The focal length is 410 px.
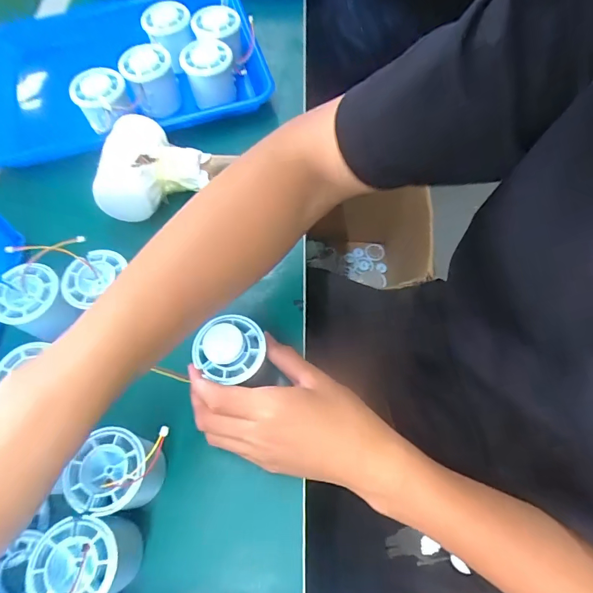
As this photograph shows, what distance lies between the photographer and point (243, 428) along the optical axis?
289 mm

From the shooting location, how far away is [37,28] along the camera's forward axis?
551mm

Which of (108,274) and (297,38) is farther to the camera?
(297,38)

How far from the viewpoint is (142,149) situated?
1.307 ft

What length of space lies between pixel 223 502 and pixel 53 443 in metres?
0.156

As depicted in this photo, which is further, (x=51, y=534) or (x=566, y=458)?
(x=566, y=458)

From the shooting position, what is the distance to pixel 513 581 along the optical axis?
0.902 feet

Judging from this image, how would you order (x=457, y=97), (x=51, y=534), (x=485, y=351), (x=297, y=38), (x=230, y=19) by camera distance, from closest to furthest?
(x=457, y=97)
(x=51, y=534)
(x=485, y=351)
(x=230, y=19)
(x=297, y=38)

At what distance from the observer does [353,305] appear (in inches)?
21.40

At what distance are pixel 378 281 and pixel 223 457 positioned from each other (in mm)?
909

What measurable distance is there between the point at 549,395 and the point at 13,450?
1.094 ft

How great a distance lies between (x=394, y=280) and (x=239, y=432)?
0.961 metres

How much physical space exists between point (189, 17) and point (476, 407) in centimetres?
53.5

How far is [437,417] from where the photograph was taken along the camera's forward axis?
418 millimetres

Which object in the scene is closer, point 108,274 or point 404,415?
point 108,274

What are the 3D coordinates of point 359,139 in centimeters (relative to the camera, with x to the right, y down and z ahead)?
(3.8, -9.5, 24.8)

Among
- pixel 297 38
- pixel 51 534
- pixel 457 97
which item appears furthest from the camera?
pixel 297 38

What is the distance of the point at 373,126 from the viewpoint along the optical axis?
0.243m

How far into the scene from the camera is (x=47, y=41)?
22.19 inches

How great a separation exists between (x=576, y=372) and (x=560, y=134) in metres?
0.159

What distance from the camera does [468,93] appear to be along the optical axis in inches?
8.11

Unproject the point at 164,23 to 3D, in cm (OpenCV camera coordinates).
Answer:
(-15.4, -31.9, 48.0)

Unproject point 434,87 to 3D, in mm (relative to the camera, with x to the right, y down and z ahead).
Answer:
(72, -109, 215)
